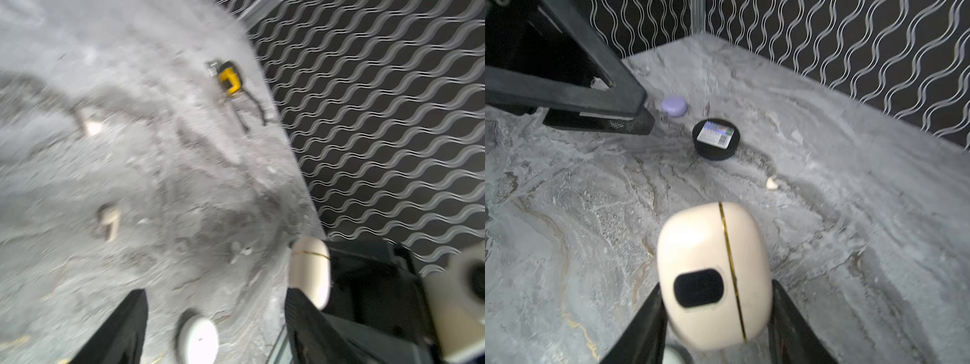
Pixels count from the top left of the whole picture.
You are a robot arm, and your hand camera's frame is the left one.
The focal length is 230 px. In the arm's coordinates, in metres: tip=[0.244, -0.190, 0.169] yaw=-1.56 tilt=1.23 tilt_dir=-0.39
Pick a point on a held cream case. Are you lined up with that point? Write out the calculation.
Held cream case: pixel (311, 274)
Going straight down, the gripper lands at: (71, 320)
Offset right in the picture ≈ 0.077 m
Offset up in the picture ≈ 0.020 m
Picture right, in the arm's axes = (cos(yaw), sin(yaw)) = (cos(-1.56), sin(-1.56)) = (0.011, -1.000)
Picture up, in the arm's axes = (-sin(yaw), cos(yaw)) = (1.000, 0.011)
Move = offset right · picture right + offset up · picture up = 0.077 · (0.011, -1.000) + 0.020 · (1.000, 0.011) = (0.021, -0.077) m
Target = tip + move = (0.244, -0.190) + (0.021, -0.077) = (0.265, -0.267) m
Length of the move = √(0.021² + (-0.077)²) = 0.080 m
Lined up (within 0.02 m)? 0.080 ≥ 0.02, so no
